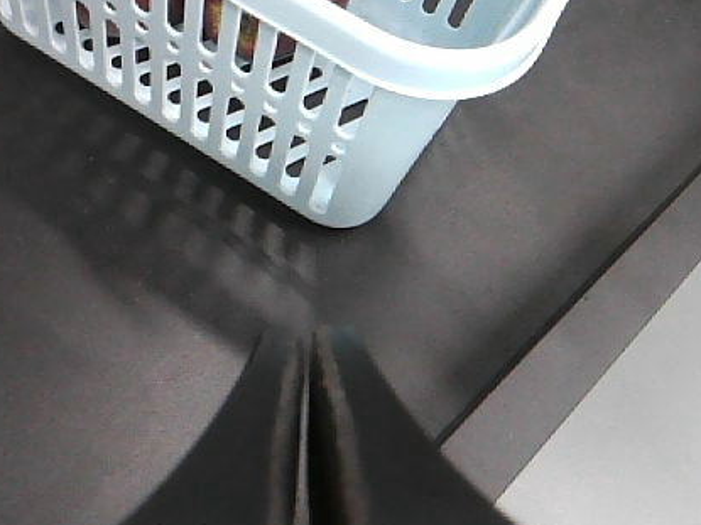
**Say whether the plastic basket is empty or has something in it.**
has something in it

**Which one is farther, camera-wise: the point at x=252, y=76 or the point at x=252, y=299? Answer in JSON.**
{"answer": "point at x=252, y=299"}

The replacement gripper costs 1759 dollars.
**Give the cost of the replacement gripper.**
1759 dollars

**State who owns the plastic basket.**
I can't tell who owns the basket from the photo.

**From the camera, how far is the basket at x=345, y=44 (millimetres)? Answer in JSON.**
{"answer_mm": 262}

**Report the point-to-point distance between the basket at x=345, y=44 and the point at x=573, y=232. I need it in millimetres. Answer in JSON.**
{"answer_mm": 211}

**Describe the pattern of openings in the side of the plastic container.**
rows of slanted and elongated slots

